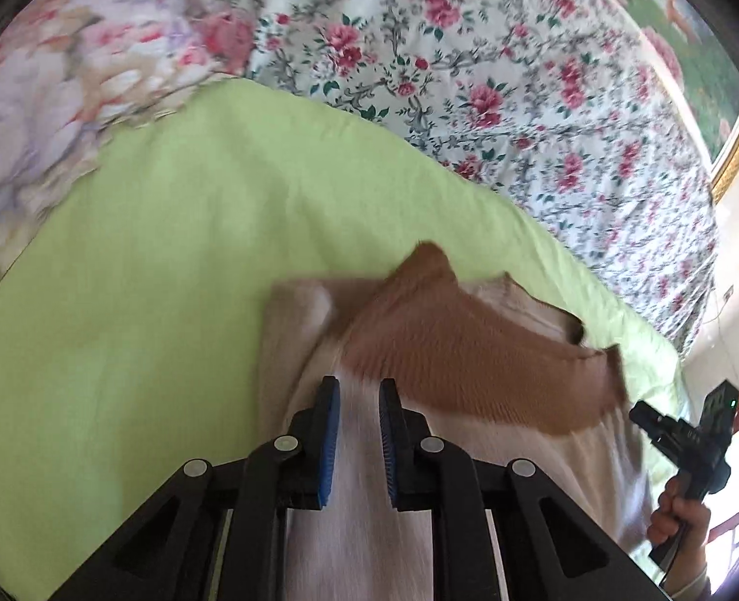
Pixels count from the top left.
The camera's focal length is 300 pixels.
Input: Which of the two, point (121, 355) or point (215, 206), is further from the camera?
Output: point (215, 206)
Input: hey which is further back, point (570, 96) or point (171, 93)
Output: point (570, 96)
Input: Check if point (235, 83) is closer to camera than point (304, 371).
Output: no
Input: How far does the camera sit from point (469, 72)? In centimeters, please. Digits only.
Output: 20.8
